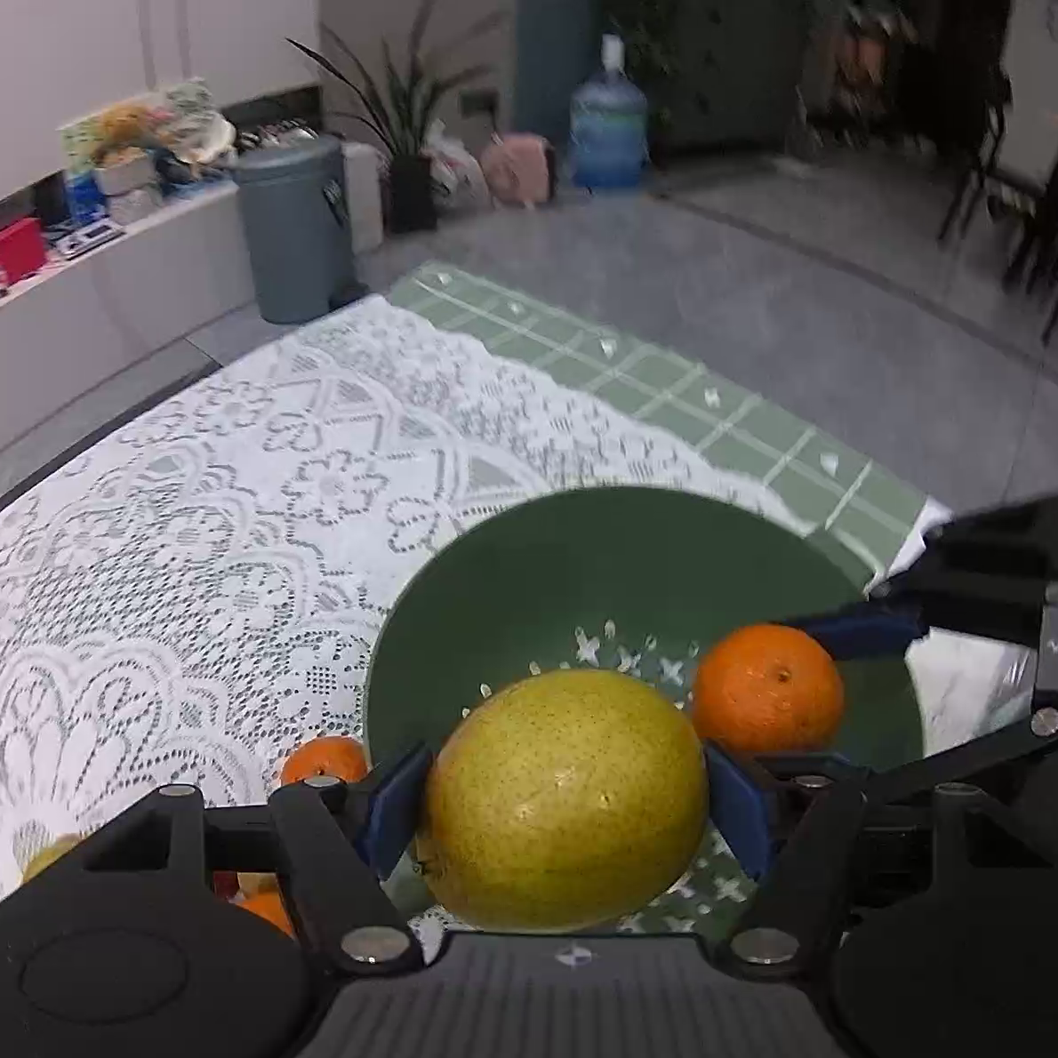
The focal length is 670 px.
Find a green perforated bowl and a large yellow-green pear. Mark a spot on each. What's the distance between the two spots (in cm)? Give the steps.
Green perforated bowl: at (534, 570), depth ≈ 28.1 cm
Large yellow-green pear: at (565, 801), depth ≈ 11.8 cm
Gap in the image plane ≈ 5.0 cm
Depth gap = 28.1 − 11.8 = 16.3 cm
Total distance = √(gap in the image plane² + depth gap²) = √(5.0² + 16.3²) = 17.0 cm
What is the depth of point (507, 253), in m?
1.595
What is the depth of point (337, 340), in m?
0.497
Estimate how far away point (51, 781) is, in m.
0.247
